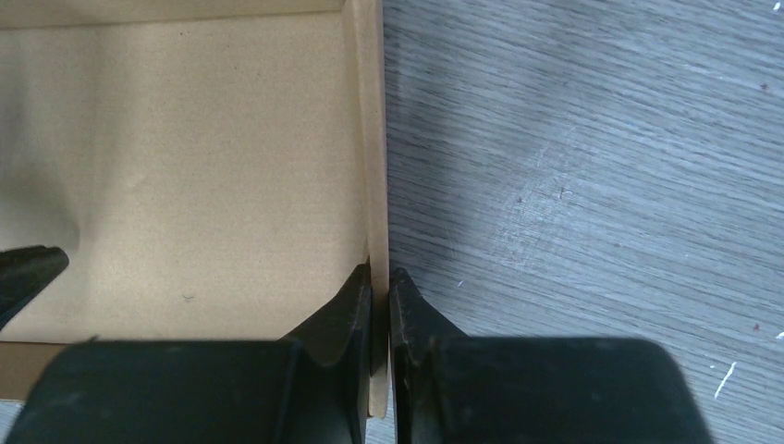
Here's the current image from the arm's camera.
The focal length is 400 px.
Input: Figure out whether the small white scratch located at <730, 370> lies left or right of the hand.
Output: right
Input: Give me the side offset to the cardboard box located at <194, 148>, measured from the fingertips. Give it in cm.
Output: 6.6 cm to the left
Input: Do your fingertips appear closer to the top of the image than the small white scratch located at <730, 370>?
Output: yes
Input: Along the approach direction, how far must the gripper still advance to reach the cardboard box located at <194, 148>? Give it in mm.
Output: around 32 mm
